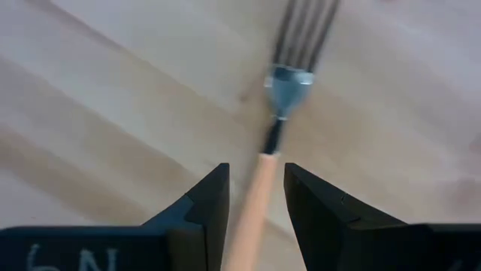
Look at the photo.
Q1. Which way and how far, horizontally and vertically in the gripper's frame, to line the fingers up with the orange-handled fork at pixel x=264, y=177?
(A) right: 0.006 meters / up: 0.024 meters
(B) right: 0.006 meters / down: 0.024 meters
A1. B

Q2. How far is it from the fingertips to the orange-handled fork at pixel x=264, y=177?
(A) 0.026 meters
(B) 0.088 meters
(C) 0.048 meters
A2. C

